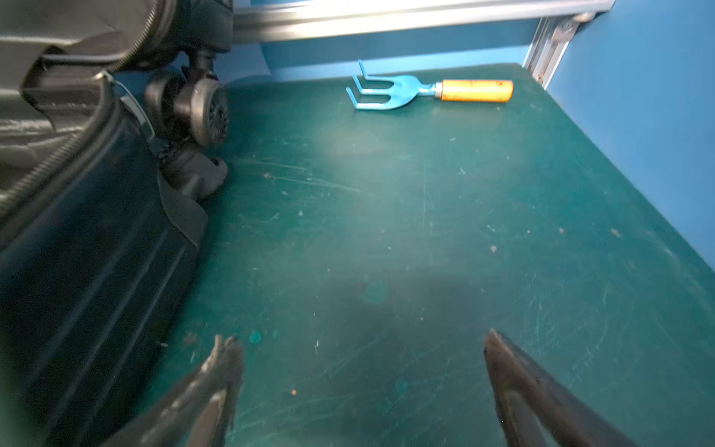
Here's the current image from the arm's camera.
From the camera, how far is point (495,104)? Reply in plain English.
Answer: From where the picture was taken, point (495,104) is about 0.32 m away.
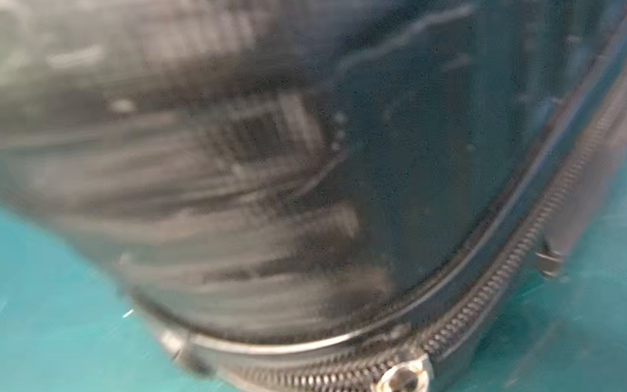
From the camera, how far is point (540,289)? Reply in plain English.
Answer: From where the picture was taken, point (540,289) is about 0.20 m away.
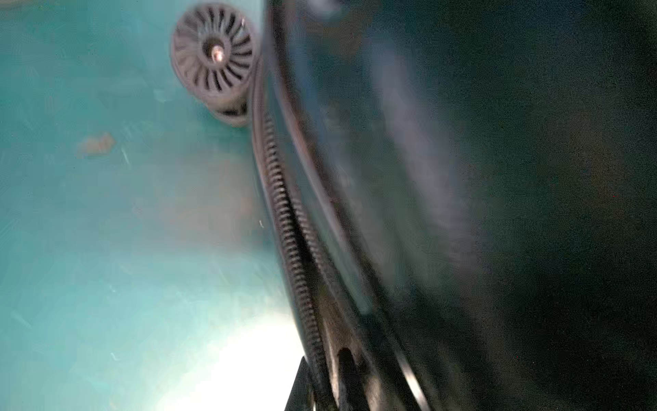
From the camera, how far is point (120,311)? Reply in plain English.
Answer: From where the picture was taken, point (120,311) is about 0.15 m away.
